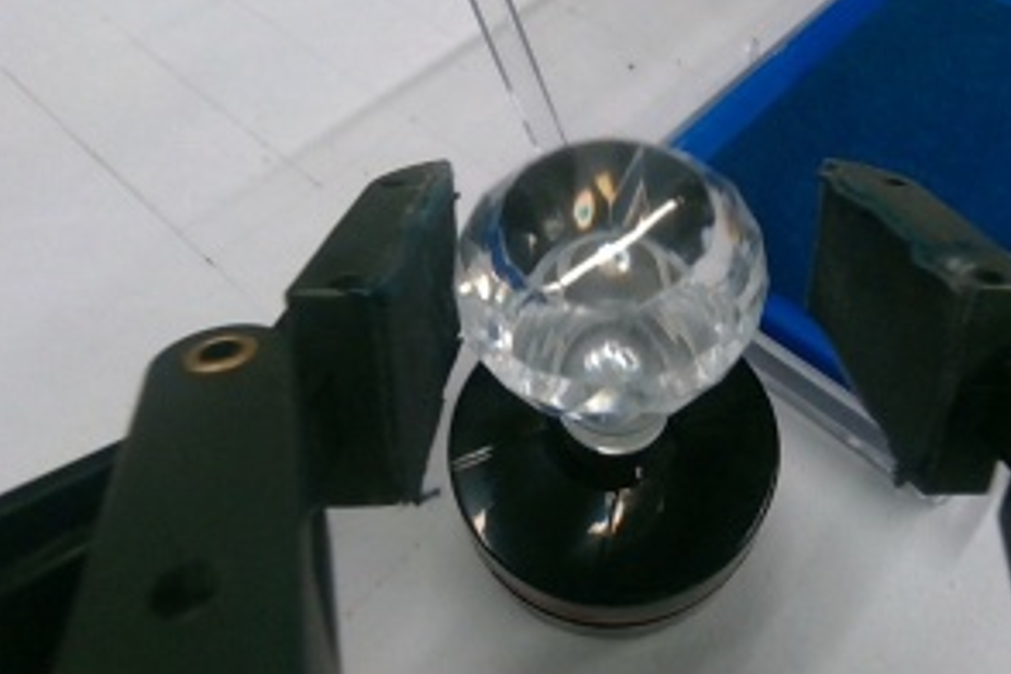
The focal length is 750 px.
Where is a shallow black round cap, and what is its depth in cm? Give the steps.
Position in the image: (617, 534)
Edge pixels: (459, 498), (772, 494)
Span in the image = √((772 - 459)² + (498 - 494)²) = 313 px
Physical span ≈ 4.7 cm
Distance from the camera = focal length · physical span / span in the image = 750 · 4.7 / 313 = 11.3 cm
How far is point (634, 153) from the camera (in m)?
0.086
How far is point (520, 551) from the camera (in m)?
0.107
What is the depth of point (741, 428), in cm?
11.7
